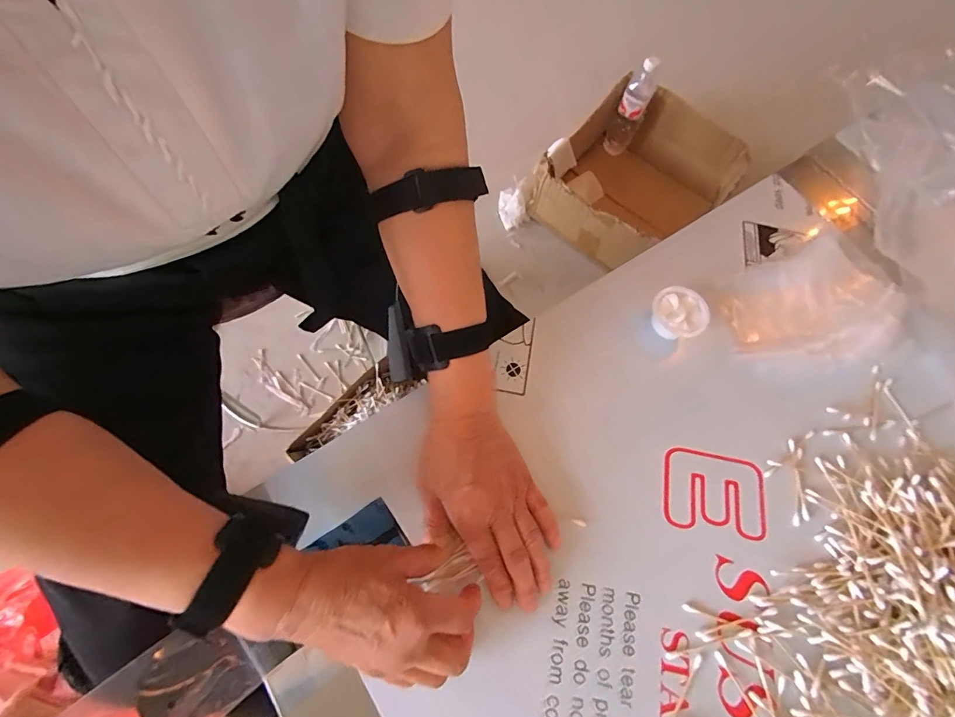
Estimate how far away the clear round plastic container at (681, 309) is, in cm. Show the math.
Endpoints: (651, 313), (710, 313)
Physical size ≈ 5.9 cm
Size in pixels = 710 - 651 = 59 px
Focal length ≈ 440 px
Distance = focal length · physical size / size in pixels = 440 · 5.9 / 59 = 44.0 cm
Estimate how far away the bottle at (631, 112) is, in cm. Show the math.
Endpoints: (655, 56), (610, 154)
Physical size ≈ 26.0 cm
Size in pixels = √((655 - 610)² + (154 - 56)²) = 108 px
Distance = focal length · physical size / size in pixels = 440 · 26.0 / 108 = 105.9 cm
